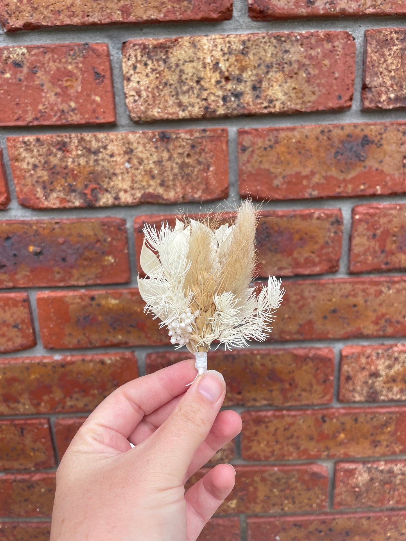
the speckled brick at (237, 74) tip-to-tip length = 21.5 cm
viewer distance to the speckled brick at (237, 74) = 36.2 cm
